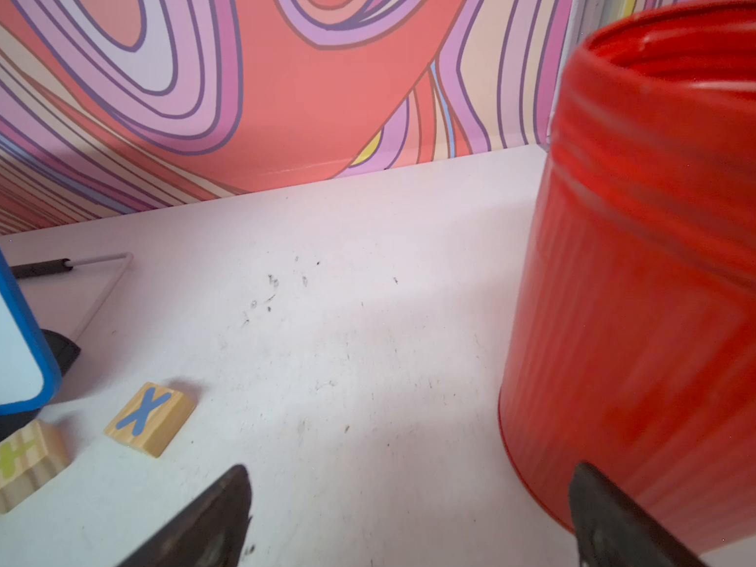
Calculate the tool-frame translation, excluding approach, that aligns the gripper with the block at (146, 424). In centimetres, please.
14.8 to the left, 5.1 down
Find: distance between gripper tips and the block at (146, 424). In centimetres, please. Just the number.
17.0
